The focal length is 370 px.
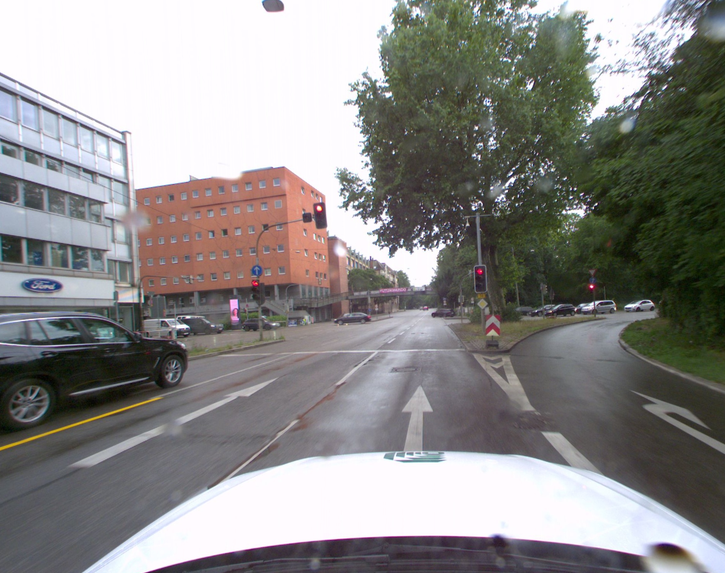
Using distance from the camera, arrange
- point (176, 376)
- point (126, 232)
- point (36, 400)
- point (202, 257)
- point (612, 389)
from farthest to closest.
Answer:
point (202, 257)
point (126, 232)
point (176, 376)
point (612, 389)
point (36, 400)

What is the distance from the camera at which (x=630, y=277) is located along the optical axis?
1219 centimetres

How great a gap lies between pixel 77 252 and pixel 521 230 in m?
36.0

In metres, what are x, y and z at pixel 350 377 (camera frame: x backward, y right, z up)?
(-8.45, -0.23, -2.07)

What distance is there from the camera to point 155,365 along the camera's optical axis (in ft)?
26.6

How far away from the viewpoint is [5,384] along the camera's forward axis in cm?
546

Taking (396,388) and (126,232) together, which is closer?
(396,388)

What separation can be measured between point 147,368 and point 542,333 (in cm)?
1859

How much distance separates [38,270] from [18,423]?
999 inches

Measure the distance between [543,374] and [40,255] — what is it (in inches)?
1215

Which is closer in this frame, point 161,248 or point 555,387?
point 555,387

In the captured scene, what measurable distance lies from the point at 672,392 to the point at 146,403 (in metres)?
9.60

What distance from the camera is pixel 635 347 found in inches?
488

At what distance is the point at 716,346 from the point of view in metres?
10.2

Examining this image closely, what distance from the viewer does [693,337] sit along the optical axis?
38.0 ft

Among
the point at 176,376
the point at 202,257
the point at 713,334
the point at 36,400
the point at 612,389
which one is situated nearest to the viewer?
the point at 36,400

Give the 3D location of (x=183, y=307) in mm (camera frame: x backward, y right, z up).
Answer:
(-77898, -34334, -4395)

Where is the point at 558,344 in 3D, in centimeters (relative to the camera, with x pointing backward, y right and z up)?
(-1469, 837, -241)

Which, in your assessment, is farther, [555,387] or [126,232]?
[126,232]

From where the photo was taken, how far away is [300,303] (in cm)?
7098

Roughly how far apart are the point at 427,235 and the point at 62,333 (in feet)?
102

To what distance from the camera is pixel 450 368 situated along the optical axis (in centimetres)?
914

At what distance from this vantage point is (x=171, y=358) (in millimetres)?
8515
